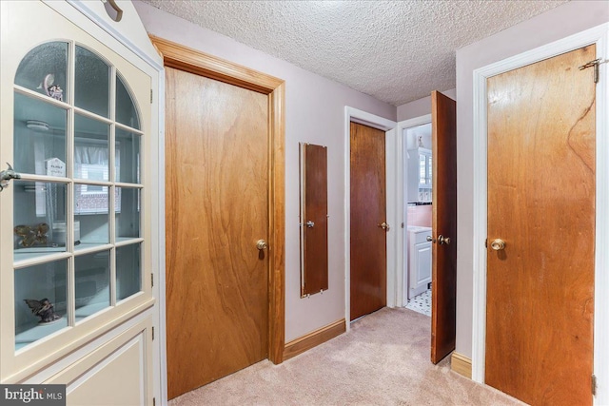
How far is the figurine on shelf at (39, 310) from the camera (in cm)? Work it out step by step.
Edge pixels: (23, 300), (60, 318)
Actual size ≈ 14.8 cm
Apparent size = sqrt((60 - 23)^2 + (318 - 300)^2) = 41 px
Focal length ≈ 260 px
Distance from the camera = focal length * actual size / apparent size = 260 * 14.8 / 41 = 93.9 cm
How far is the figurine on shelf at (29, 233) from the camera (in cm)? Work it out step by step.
Edge pixels: (13, 230), (49, 230)
Actual size ≈ 12.3 cm
Apparent size = 49 - 13 = 36 px
Distance from the camera = focal length * actual size / apparent size = 260 * 12.3 / 36 = 88.8 cm
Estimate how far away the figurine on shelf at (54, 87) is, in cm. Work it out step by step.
Edge pixels: (47, 74), (62, 101)
Actual size ≈ 11.3 cm
Apparent size = sqrt((62 - 47)^2 + (101 - 74)^2) = 31 px
Distance from the camera = focal length * actual size / apparent size = 260 * 11.3 / 31 = 94.8 cm
